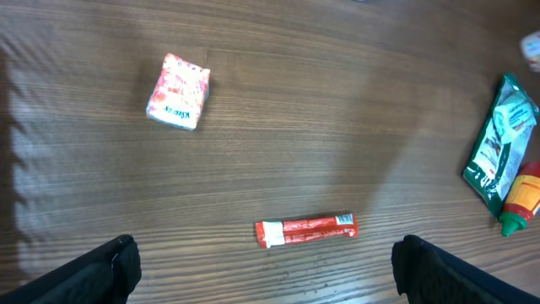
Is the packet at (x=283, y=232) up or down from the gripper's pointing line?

down

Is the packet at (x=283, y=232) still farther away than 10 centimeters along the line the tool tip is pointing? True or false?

true

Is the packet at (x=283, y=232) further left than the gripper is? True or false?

false

